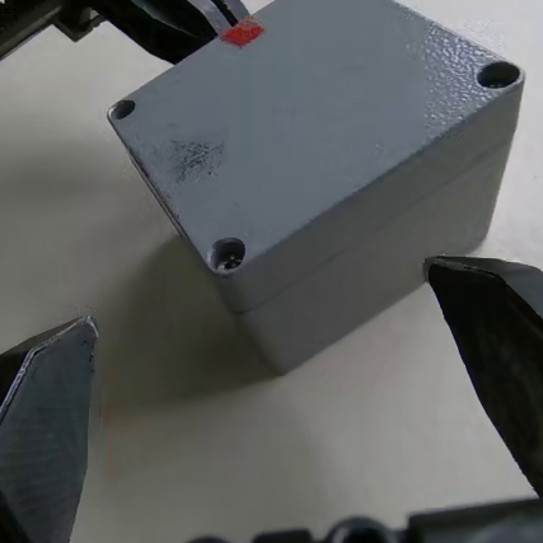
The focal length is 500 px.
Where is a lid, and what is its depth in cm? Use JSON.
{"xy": [322, 120], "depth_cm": 12.1}
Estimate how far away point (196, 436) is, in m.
0.16
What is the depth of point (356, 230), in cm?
12.0
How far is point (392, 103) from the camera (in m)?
0.12
